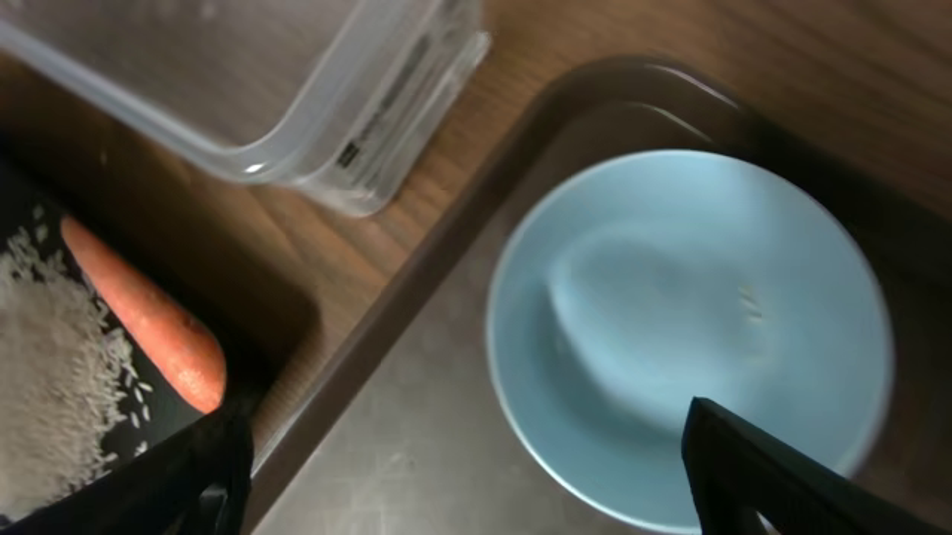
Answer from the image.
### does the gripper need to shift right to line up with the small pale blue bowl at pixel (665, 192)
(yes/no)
Yes

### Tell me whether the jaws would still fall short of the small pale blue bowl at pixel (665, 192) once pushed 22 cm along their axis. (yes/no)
No

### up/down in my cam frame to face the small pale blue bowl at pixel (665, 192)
up

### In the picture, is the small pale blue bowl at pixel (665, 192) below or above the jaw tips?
Above

